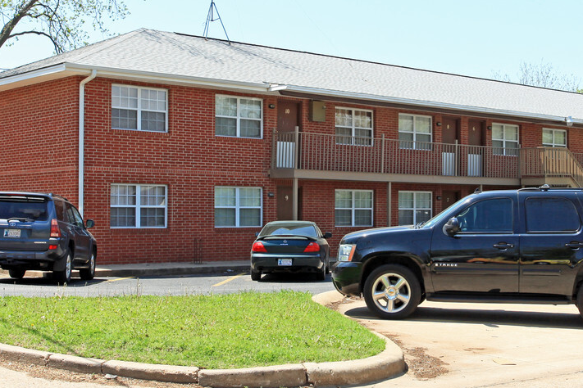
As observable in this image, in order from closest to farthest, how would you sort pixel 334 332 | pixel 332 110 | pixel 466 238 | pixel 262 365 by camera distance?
pixel 262 365, pixel 334 332, pixel 466 238, pixel 332 110

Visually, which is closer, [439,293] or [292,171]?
[439,293]

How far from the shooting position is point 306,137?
88.0ft

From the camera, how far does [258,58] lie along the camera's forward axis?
96.5 feet

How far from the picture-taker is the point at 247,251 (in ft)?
83.8

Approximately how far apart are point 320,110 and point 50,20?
1535cm

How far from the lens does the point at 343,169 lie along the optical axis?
89.8ft

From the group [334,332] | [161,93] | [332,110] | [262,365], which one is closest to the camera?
[262,365]

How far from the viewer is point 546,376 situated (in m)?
8.30

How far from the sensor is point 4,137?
25.8 m

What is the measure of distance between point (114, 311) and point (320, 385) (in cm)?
381

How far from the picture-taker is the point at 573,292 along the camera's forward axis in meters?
11.3

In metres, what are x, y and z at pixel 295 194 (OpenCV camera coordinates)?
(0.13, 0.01, 25.46)

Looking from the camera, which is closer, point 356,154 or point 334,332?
point 334,332

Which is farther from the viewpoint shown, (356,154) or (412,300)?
(356,154)

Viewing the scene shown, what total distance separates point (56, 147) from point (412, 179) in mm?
11970

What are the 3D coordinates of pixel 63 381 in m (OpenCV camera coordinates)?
(-2.04, 1.69, 7.67)

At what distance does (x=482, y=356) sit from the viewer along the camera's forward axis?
9460 mm

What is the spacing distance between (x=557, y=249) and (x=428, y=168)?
1834 centimetres

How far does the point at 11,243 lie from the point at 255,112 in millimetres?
10961

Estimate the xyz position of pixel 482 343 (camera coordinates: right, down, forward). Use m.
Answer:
(2.37, 1.86, 10.28)

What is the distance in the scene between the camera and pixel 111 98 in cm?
2301

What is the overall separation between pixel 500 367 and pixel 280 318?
2.92m
